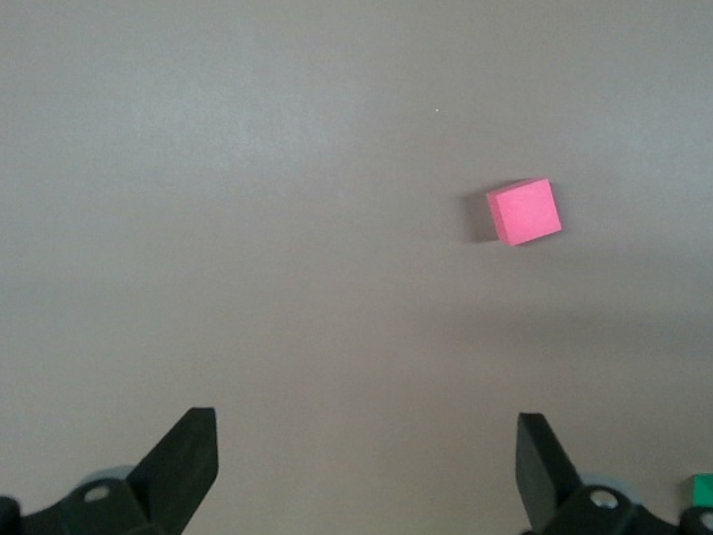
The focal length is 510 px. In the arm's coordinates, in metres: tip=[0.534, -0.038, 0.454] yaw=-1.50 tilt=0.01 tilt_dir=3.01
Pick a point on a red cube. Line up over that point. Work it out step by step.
Red cube: at (522, 212)
Going straight down, the gripper lands at: (392, 263)
Offset right in the image ≈ 0.144 m
Offset up in the image ≈ 0.061 m
Image right, in the arm's axes = (cos(yaw), sin(yaw)) = (cos(-1.50), sin(-1.50)) = (0.071, -0.997)
Image up, in the arm's axes = (-sin(yaw), cos(yaw)) = (0.997, 0.071)
Move = offset right × image right + offset up × image up = 0.144 × (0.071, -0.997) + 0.061 × (0.997, 0.071) = (0.071, -0.139) m
Target = tip + move = (0.534, -0.038) + (0.071, -0.139) = (0.605, -0.177) m
Length of the move = √(0.071² + (-0.139)²) = 0.156 m
Lined up before the move (within 0.02 m)? 0.156 ≥ 0.02, so no
